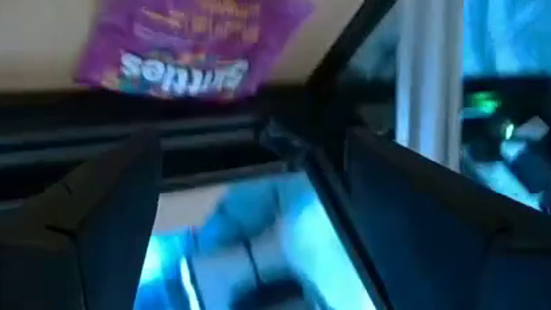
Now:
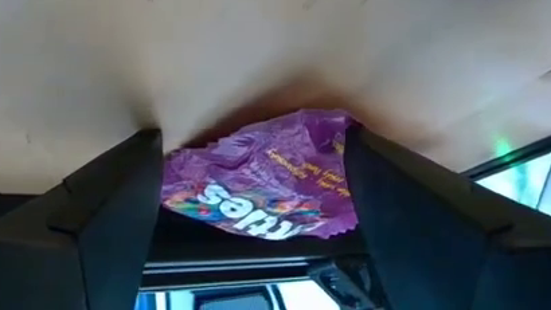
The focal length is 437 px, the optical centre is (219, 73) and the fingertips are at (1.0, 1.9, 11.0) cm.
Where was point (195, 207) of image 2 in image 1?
[125, 81]
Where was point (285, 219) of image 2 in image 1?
[192, 68]
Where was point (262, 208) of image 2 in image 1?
[170, 63]
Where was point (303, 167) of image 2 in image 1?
[173, 16]
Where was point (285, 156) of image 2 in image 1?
[155, 10]
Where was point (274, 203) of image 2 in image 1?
[176, 55]
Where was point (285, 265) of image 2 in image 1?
[235, 133]
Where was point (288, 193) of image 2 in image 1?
[179, 42]
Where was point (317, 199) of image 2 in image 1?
[205, 41]
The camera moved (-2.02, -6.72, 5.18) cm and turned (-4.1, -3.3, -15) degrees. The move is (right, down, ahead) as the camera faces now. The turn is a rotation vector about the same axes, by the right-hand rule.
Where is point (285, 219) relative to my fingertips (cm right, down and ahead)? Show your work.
In image 1: (192, 68)
Lens distortion: small
Corrected for the turn = (192, 68) rotated by (4.1, 3.3, 15) degrees = (223, 33)
Parallax in y = 33 − 219 = -186 px
Pixels from centre = 33 − 73 = -40 px
Depth = (focal length × move down − pixels from centre × move ahead) / parallax = (437 × (-6.72) − (-40) × 5.18) / (-186) = (-2936.64 − (-207.2)) / (-186) = -2729.44 / (-186) = 14.7 cm
Right of the camera = (x − centre x) × depth / focal length = (285 − 219) × 14.7 / 437 = 2.2 cm
Down from the camera = (y − centre y) × depth / focal length = (219 − 73) × 14.7 / 437 = 4.9 cm
From the fingertips = (right, down, depth) − fingertips = (2.2, 4.9, 14.7) − (1.0, 1.9, 11.0) = (1.2, 3.0, 3.7) cm
Between the fingers? no
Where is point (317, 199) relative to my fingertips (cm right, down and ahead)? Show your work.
In image 1: (205, 41)
Lens distortion: small
Corrected for the turn = (205, 41) rotated by (4.1, 3.3, 15) degrees = (243, 10)
Parallax in y = 10 − 199 = -189 px
Pixels from centre = 10 − 73 = -63 px
Depth = (focal length × move down − pixels from centre × move ahead) / parallax = (437 × (-6.72) − (-63) × 5.18) / (-189) = (-2936.64 − (-326.34)) / (-189) = -2610.3 / (-189) = 13.8 cm
Right of the camera = (x − centre x) × depth / focal length = (317 − 219) × 13.8 / 437 = 3.1 cm
Down from the camera = (y − centre y) × depth / focal length = (199 − 73) × 13.8 / 437 = 4.0 cm
From the fingertips = (right, down, depth) − fingertips = (3.1, 4.0, 13.8) − (1.0, 1.9, 11.0) = (2.1, 2.1, 2.8) cm
Between the fingers? no
